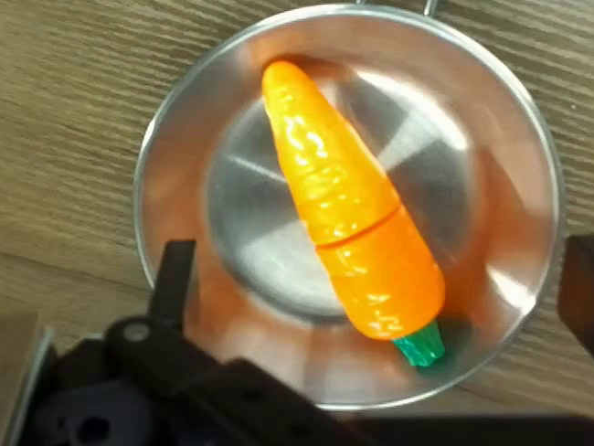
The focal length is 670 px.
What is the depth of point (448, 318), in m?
0.236
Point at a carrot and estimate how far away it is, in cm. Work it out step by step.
Position in the image: (365, 237)
Endpoints: (272, 63), (430, 362)
Apparent size = sqrt((430 - 272)**2 + (362 - 63)**2) = 338 px
Physical size ~ 11.5 cm
Depth = focal length * physical size / apparent size = 670 * 11.5 / 338 = 22.8 cm
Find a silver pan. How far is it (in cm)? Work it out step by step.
Position in the image: (439, 106)
Endpoints: (134, 206), (529, 96)
Apparent size = sqrt((529 - 134)**2 + (206 - 96)**2) = 410 px
Physical size ~ 13.0 cm
Depth = focal length * physical size / apparent size = 670 * 13.0 / 410 = 21.2 cm
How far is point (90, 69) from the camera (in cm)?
24.0
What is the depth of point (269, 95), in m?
0.220
